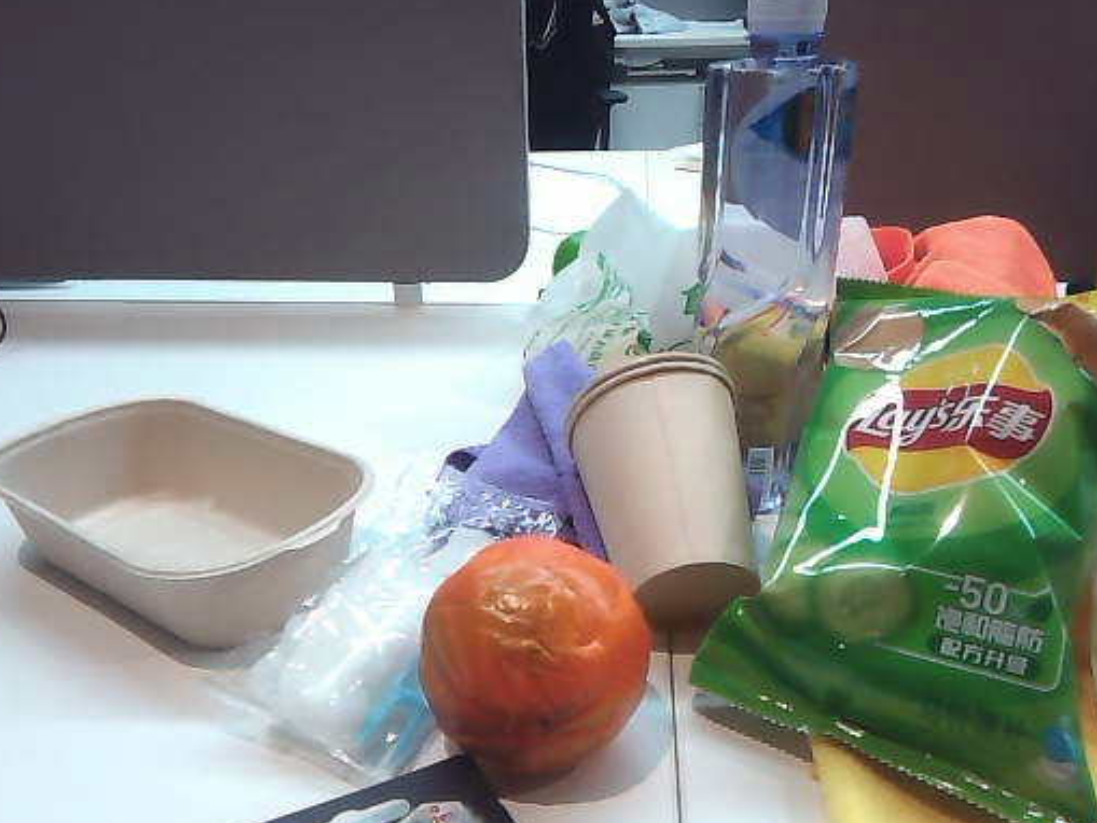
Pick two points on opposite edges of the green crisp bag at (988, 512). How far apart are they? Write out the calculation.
Real size ≈ 15.6 cm
Opposite edges: (891, 767), (1057, 334)
Apparent size = √((1057 - 891)² + (767 - 334)²) = 464 px
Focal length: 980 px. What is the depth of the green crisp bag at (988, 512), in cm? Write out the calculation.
Distance from the camera = focal length × real size / apparent size = 980 × 15.6 / 464 = 32.9 cm
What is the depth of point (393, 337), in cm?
72.6
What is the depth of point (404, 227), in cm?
73.1
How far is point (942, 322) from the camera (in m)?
0.358
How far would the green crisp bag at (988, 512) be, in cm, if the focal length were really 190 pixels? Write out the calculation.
Distance from the camera = focal length × real size / apparent size = 190 × 15.6 / 464 = 6.4 cm
